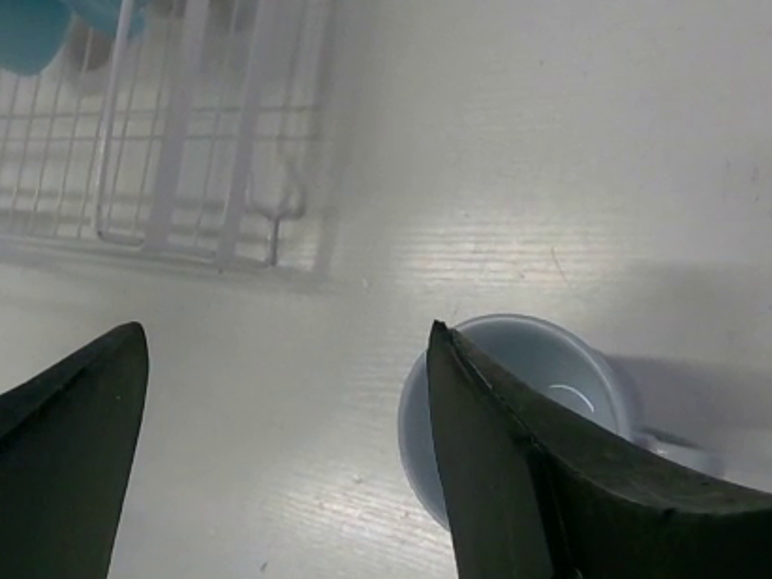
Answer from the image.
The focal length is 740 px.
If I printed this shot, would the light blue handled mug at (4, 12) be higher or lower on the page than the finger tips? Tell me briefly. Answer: In the shot, the light blue handled mug at (4, 12) appears higher than the finger tips.
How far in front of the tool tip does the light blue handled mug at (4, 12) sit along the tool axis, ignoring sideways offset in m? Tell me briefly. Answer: It's 0.357 meters.
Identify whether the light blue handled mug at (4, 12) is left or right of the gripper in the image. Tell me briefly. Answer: Going by the photo, left.
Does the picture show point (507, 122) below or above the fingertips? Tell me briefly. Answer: In the picture, point (507, 122) is above the fingertips.
